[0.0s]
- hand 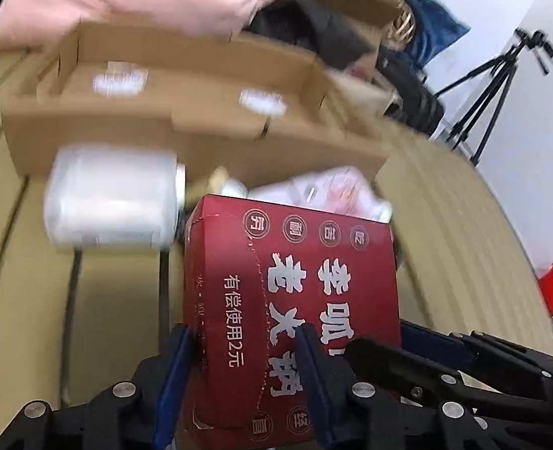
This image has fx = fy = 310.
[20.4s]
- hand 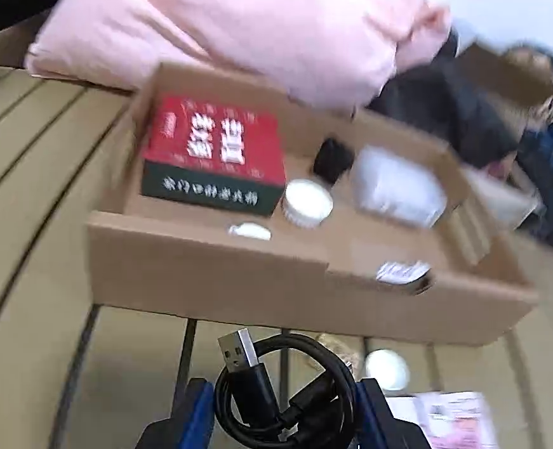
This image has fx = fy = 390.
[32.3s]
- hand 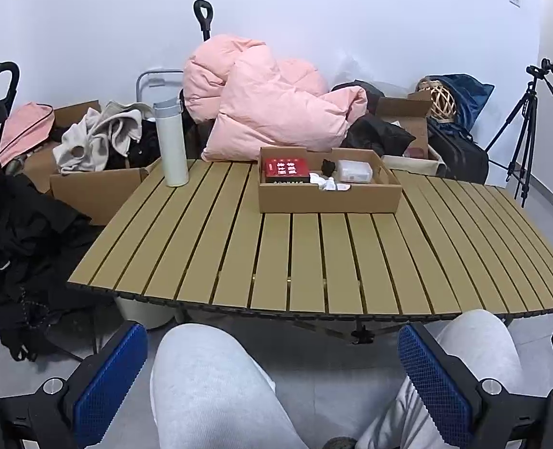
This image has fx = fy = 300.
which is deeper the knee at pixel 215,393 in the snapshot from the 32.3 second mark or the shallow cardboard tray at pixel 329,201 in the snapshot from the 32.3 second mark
the shallow cardboard tray
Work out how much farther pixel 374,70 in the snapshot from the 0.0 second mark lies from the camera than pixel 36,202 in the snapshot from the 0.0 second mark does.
49.8 centimeters
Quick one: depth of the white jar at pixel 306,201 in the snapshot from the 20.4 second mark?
31.1 centimeters
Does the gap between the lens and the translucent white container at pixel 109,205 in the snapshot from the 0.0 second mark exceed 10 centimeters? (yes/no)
yes
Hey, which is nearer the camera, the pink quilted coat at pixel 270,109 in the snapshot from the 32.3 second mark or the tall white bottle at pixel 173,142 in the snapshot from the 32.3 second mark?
the tall white bottle
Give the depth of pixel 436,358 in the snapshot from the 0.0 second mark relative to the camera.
13.8 centimeters
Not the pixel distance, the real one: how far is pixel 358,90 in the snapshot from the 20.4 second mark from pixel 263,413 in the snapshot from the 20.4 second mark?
37.7 centimeters
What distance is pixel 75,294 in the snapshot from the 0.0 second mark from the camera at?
15.4 centimeters
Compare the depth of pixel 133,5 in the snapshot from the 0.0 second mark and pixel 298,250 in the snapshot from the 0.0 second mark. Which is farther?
pixel 133,5 in the snapshot from the 0.0 second mark
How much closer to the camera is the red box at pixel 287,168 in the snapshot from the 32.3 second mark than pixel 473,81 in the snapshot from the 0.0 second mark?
35.7 centimeters
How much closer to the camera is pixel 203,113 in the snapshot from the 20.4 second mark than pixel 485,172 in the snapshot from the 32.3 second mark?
65.9 centimeters
